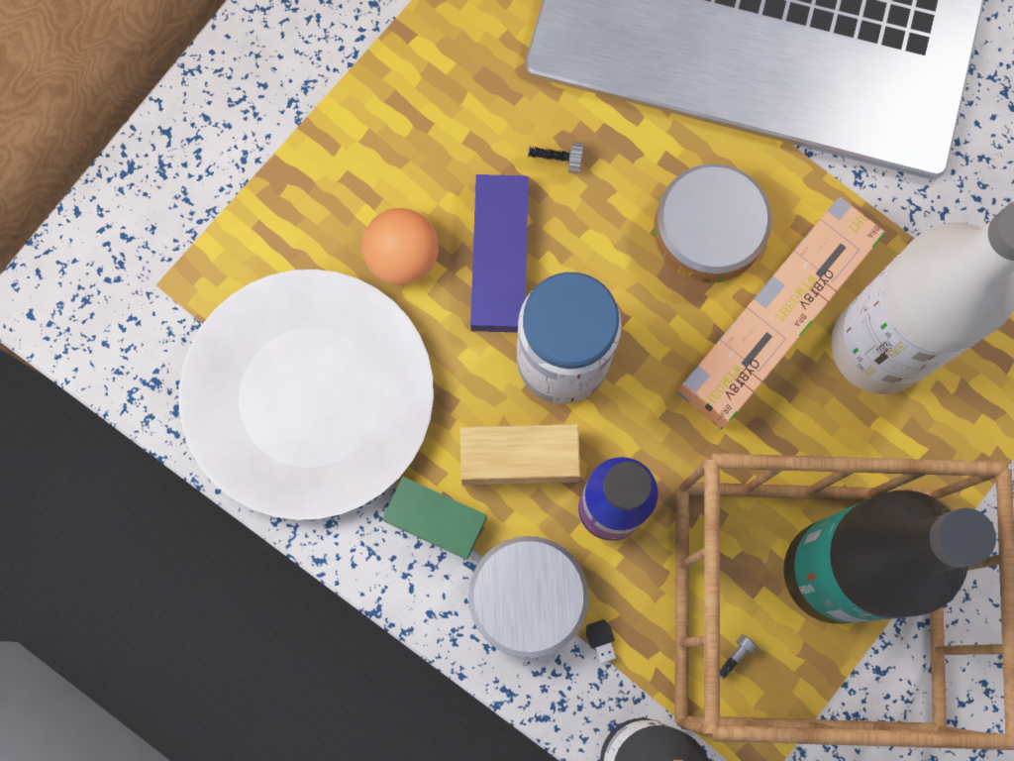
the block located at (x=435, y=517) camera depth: 1028 millimeters
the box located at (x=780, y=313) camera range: 1041 millimeters
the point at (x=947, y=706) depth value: 1026 millimeters
